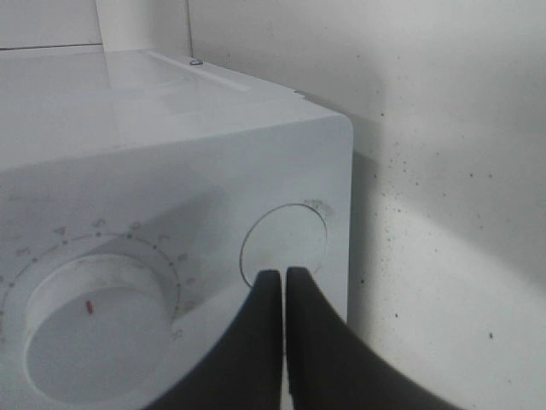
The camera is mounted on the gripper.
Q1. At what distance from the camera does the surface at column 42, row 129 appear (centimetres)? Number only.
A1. 13.1

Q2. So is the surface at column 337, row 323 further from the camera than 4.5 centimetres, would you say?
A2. Yep.

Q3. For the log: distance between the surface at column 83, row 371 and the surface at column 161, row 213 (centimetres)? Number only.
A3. 4.6

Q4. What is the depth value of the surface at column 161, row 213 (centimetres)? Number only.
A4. 12.6

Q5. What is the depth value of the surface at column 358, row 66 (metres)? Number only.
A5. 0.167

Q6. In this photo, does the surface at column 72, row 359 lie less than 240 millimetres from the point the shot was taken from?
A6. Yep.

